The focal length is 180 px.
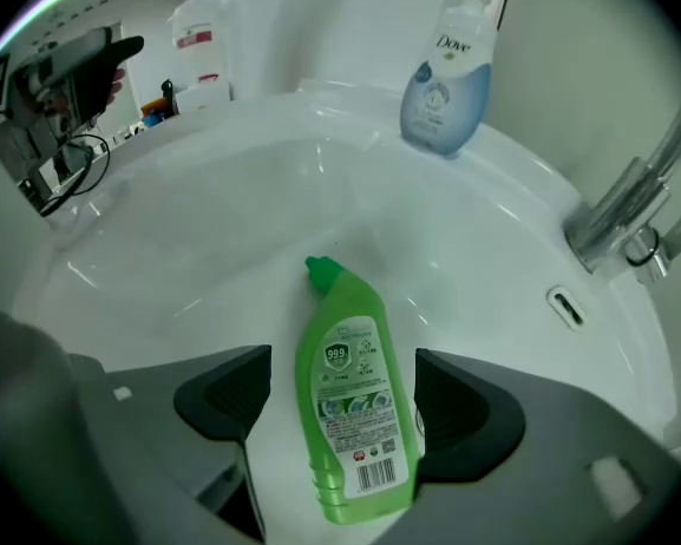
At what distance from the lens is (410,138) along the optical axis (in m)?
0.124

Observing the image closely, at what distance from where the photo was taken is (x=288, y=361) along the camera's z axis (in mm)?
170

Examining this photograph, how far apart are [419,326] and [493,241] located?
115 mm

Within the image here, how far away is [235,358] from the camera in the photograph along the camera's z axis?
2.65 inches

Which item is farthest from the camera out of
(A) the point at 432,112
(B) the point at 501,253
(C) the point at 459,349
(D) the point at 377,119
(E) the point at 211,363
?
(D) the point at 377,119

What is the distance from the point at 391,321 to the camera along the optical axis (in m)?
0.188

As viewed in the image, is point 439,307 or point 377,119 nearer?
point 439,307

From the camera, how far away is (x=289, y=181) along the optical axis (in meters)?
0.208

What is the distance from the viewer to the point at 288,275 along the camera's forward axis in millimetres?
198

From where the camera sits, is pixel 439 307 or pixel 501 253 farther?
pixel 439 307

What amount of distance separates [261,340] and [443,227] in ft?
0.686

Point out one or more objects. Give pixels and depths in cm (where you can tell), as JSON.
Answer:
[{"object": "chrome faucet", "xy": [637, 205]}, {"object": "pump soap bottle", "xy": [449, 87]}, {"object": "green bottle", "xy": [353, 418], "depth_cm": 10.4}]

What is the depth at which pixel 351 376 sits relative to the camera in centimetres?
12.0

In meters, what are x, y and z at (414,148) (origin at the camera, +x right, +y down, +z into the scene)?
(0.066, -0.110, 0.130)

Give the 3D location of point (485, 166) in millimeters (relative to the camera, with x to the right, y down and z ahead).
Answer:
(150, -107, 134)

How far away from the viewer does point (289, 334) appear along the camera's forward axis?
6.90 inches

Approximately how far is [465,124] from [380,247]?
0.140 metres

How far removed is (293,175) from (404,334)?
232 millimetres
